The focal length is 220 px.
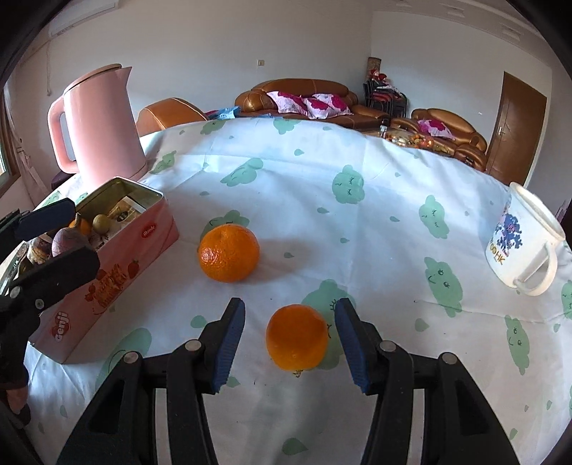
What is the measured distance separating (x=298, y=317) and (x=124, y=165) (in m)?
0.373

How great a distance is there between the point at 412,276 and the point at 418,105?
4263mm

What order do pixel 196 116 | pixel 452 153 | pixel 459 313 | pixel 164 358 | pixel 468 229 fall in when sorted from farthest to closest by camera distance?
1. pixel 452 153
2. pixel 196 116
3. pixel 468 229
4. pixel 459 313
5. pixel 164 358

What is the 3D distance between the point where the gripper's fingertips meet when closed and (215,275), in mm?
63

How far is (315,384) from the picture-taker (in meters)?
0.113

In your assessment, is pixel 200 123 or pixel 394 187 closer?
pixel 394 187

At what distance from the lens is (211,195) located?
261 mm

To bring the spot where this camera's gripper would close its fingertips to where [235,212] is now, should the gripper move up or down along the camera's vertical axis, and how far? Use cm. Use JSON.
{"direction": "up", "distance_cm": 7.4}

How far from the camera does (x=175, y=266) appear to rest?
0.179m

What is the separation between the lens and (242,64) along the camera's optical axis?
1.924 meters

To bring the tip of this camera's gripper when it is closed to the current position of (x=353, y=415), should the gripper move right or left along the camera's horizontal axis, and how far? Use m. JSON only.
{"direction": "right", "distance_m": 0.037}

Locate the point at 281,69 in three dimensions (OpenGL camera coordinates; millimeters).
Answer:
(-96, 2380, -2242)

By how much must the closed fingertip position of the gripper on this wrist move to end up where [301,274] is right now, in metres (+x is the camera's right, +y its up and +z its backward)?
(0.009, 0.014, -0.046)

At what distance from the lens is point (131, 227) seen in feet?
0.488

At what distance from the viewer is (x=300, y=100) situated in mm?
2102

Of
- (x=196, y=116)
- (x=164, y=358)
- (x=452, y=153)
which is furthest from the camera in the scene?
(x=452, y=153)

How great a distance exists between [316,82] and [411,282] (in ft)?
10.799

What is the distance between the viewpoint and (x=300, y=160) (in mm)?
294

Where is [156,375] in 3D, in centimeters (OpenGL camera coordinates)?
(-4.8, -4.6, -5.8)

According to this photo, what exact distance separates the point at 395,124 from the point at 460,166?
3172 mm

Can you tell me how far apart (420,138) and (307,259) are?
2.059m

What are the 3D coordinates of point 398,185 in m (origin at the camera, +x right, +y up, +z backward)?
(0.145, 0.081, -0.258)

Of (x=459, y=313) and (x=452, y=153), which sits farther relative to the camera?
(x=452, y=153)

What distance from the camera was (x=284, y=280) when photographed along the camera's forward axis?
0.171 meters

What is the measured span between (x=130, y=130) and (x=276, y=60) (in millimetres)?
2912

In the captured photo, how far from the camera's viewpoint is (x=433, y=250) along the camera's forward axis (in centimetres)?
19.6
